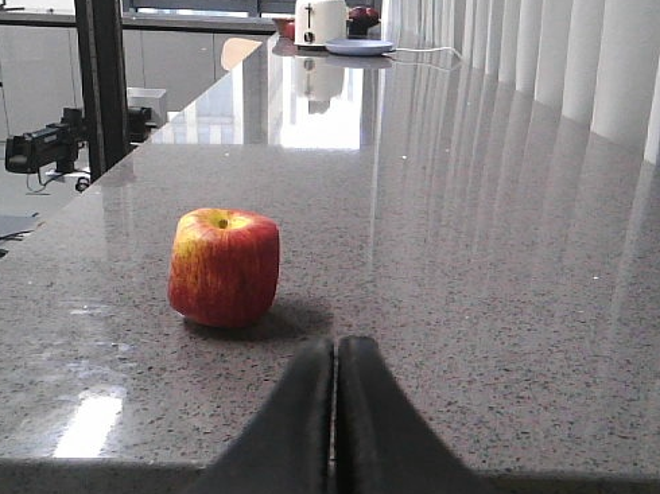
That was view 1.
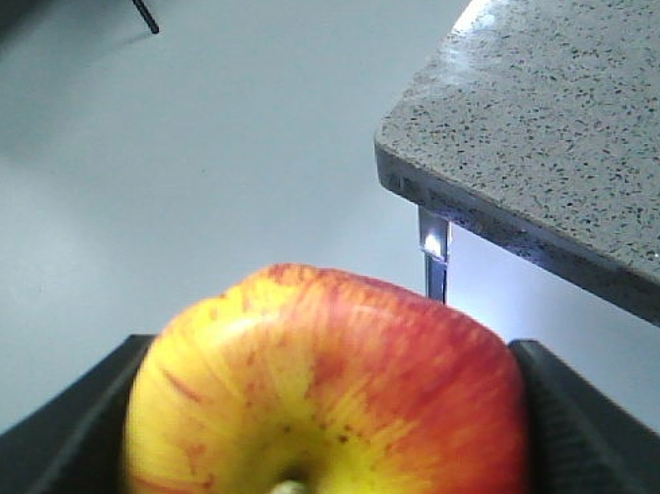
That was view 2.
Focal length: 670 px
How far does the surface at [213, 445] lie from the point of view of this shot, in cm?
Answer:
approximately 9.3cm
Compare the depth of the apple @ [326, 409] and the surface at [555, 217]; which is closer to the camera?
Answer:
the apple @ [326, 409]
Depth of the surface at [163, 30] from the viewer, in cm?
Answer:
approximately 158.1cm
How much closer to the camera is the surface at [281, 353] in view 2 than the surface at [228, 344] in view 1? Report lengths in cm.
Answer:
29.1cm
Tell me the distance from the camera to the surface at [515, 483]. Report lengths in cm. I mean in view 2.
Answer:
approximately 9.4cm
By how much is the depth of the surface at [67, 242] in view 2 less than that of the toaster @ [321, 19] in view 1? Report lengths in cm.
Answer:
80.3cm
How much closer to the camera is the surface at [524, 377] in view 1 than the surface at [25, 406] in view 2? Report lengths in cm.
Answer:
86.7cm
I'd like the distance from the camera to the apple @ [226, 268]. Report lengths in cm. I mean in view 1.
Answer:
approximately 38.0cm
